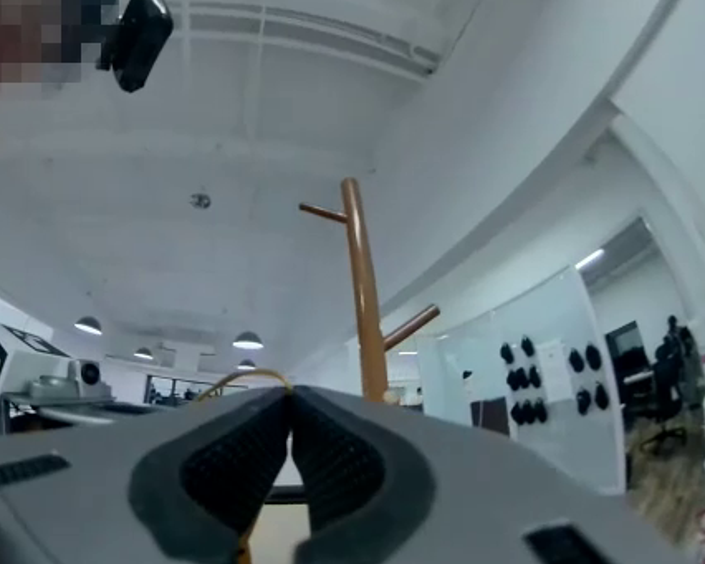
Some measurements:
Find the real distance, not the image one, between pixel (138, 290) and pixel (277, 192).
3.97 m
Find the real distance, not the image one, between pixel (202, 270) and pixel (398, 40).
4.22 m
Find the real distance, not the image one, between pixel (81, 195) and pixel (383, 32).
3.96 m
